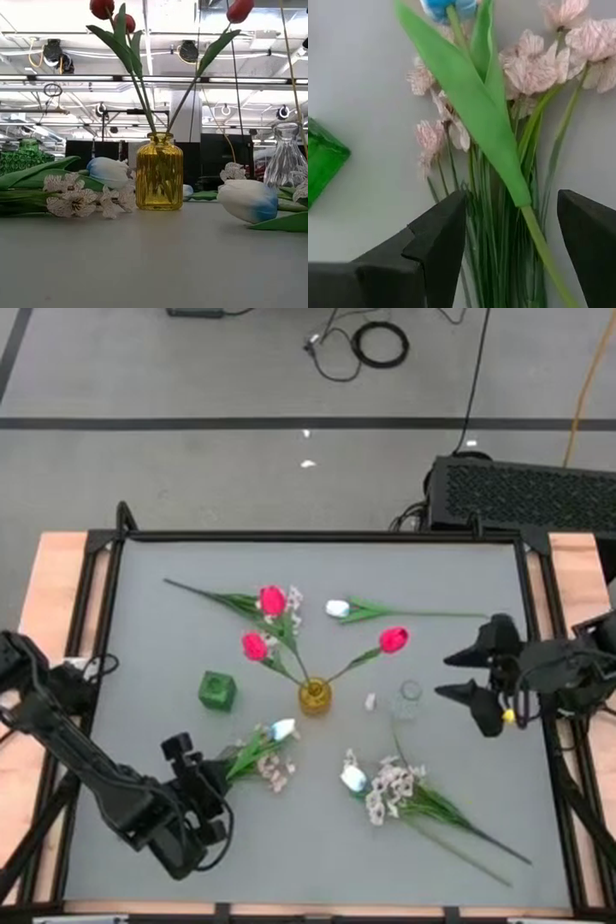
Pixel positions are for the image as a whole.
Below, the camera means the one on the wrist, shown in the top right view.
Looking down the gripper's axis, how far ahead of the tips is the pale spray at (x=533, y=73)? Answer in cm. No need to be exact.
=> Approximately 5 cm.
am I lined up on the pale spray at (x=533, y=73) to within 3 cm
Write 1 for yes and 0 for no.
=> 0
